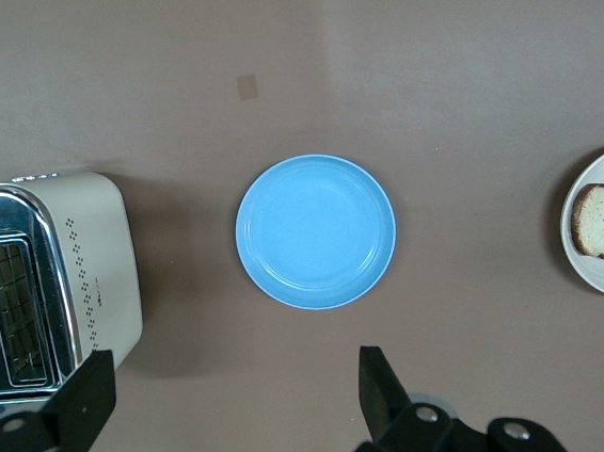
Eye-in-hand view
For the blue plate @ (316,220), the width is 19.9cm.
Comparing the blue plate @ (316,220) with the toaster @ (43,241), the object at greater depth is the blue plate.
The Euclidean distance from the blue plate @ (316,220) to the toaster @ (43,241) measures 30.9cm.
